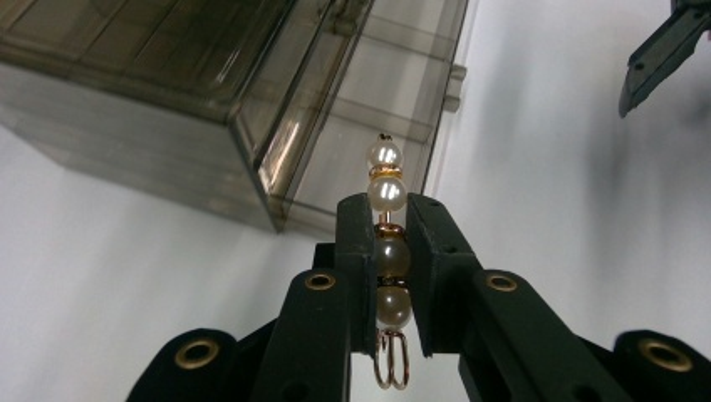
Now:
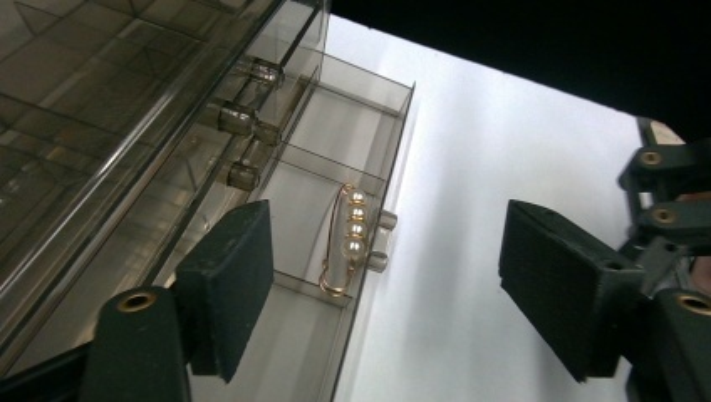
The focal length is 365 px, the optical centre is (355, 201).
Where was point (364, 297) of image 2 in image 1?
[441, 134]
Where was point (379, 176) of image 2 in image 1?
[450, 38]
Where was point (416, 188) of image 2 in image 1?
[481, 49]
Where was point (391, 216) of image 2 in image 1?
[461, 69]
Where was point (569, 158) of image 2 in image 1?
[635, 10]
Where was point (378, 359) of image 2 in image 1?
[455, 177]
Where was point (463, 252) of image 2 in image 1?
[525, 98]
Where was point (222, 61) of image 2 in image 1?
out of view
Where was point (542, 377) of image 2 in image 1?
[597, 190]
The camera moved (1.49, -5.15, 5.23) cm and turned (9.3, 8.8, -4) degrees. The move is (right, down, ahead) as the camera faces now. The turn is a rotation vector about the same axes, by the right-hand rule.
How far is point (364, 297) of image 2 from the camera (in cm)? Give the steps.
In image 1: (441, 134)
Lens distortion: small
Corrected for the turn = (441, 134) rotated by (-9.3, -8.8, 4) degrees = (385, 199)
Shift in y = 199 − 297 = -98 px
Pixels from centre = 199 − 201 = -2 px
Depth = (focal length × move down − pixels from centre × move ahead) ÷ shift = (365 × (-5.15) − (-2) × 5.23) ÷ (-98) = (-1879.75 − (-10.46)) ÷ (-98) = -1869.29 ÷ (-98) = 19.1 cm
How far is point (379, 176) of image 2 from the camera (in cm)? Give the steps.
In image 1: (450, 38)
Lens distortion: small
Corrected for the turn = (450, 38) rotated by (-9.3, -8.8, 4) degrees = (397, 113)
Shift in y = 113 − 176 = -63 px
Pixels from centre = 113 − 201 = -88 px
Depth = (focal length × move down − pixels from centre × move ahead) ÷ shift = (365 × (-5.15) − (-88) × 5.23) ÷ (-63) = (-1879.75 − (-460.24)) ÷ (-63) = -1419.51 ÷ (-63) = 22.5 cm
